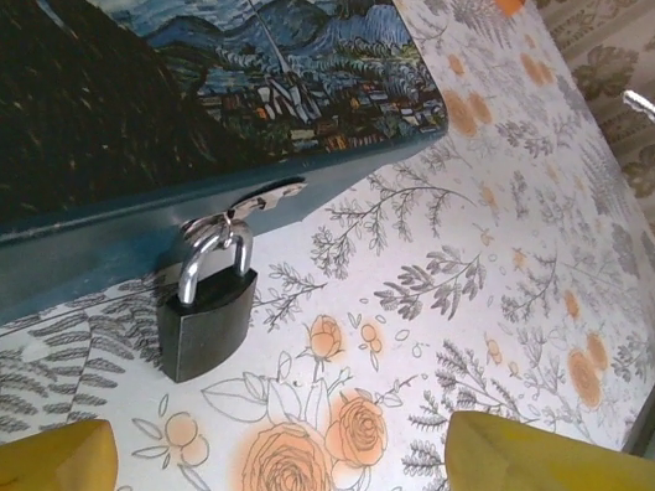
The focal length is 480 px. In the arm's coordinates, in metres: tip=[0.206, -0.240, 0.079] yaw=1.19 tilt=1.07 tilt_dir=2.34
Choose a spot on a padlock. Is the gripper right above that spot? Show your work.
Padlock: at (206, 319)
Going straight down, the gripper lands at: (152, 464)
Gap right in the image ≈ -0.001 m
Gap up in the image ≈ 0.036 m
Image right, in the arm's axes = (cos(yaw), sin(yaw)) = (cos(1.19), sin(1.19)) = (0.372, 0.928)
Image up, in the arm's axes = (-sin(yaw), cos(yaw)) = (-0.928, 0.372)
Move = gap right × image right + gap up × image up = -0.001 × (0.372, 0.928) + 0.036 × (-0.928, 0.372) = (-0.034, 0.012) m
New position = tip + move = (0.206, -0.240) + (-0.034, 0.012) = (0.172, -0.228) m
Length of the move = √((-0.034)² + 0.012²) = 0.036 m
Lined up (within 0.02 m)? 0.036 ≥ 0.02, so no
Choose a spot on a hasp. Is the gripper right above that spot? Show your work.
Hasp: at (261, 197)
Going straight down, the gripper lands at: (152, 464)
Gap right in the image ≈ -0.006 m, after correcting for the viewing angle (in raw pixels, the point is right of the landing spot)
Gap up in the image ≈ 0.053 m
Image right, in the arm's axes = (cos(yaw), sin(yaw)) = (cos(1.19), sin(1.19)) = (0.372, 0.928)
Image up, in the arm's axes = (-sin(yaw), cos(yaw)) = (-0.928, 0.372)
Move = gap right × image right + gap up × image up = -0.006 × (0.372, 0.928) + 0.053 × (-0.928, 0.372) = (-0.051, 0.014) m
New position = tip + move = (0.206, -0.240) + (-0.051, 0.014) = (0.155, -0.226) m
Length of the move = √((-0.051)² + 0.014²) = 0.053 m
Lined up (within 0.02 m)? 0.053 ≥ 0.02, so no
